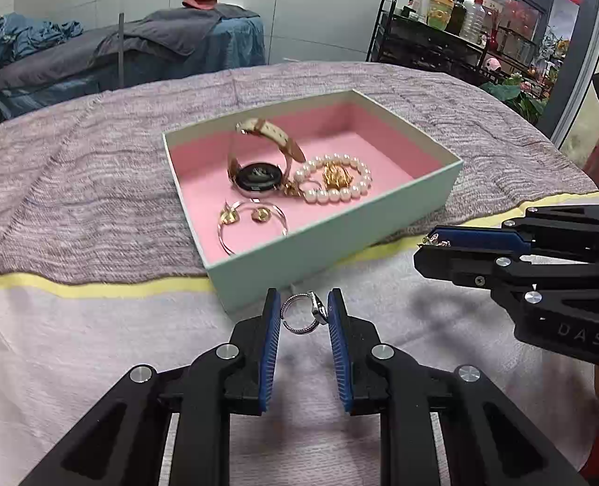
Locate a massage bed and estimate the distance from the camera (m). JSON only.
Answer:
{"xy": [140, 47], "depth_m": 0.587}

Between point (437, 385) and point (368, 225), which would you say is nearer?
point (437, 385)

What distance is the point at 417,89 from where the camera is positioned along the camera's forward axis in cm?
39.6

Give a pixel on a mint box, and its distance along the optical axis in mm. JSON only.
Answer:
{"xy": [341, 230], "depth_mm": 163}

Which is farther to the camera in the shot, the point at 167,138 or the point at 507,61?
the point at 507,61

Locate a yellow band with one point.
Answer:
(69,287)

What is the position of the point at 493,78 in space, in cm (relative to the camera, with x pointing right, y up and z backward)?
(271.8, 224.3, -283.7)

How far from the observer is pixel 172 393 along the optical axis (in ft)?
0.224

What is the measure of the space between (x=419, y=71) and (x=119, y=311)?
626mm

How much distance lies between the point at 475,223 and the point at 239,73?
41.1 centimetres

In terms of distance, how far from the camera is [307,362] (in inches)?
5.80

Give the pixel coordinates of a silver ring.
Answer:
(304, 313)

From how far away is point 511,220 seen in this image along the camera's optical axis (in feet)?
0.424

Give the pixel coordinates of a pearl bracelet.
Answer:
(341, 194)

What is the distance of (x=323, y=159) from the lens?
0.835 ft

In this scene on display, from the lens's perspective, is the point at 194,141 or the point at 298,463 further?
the point at 194,141

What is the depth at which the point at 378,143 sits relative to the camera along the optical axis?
0.271m

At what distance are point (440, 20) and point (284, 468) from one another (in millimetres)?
1059

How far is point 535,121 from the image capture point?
65.28 inches

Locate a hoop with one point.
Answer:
(258, 215)

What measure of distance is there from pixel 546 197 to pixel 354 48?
49.60 inches

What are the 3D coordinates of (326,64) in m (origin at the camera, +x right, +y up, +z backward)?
(0.048, 0.322, -0.446)

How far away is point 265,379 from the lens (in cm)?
7.7
